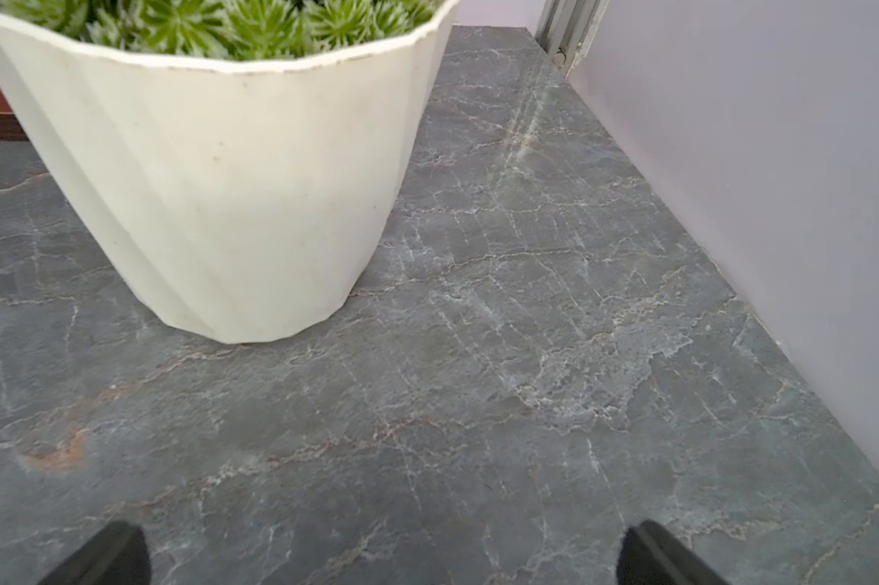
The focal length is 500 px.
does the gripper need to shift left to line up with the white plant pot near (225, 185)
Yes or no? yes
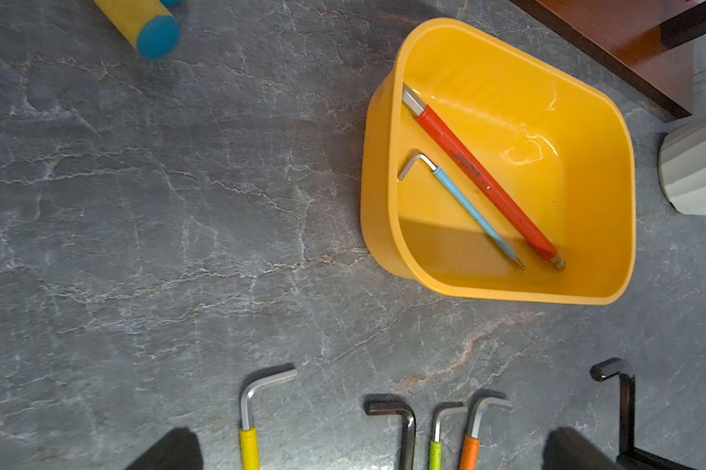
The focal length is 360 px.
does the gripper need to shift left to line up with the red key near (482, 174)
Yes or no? no
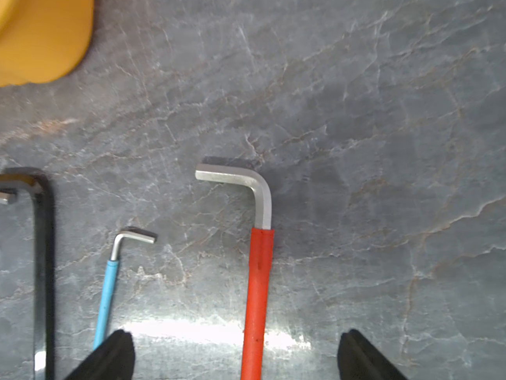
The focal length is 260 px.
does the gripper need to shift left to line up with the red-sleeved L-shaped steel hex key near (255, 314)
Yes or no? no
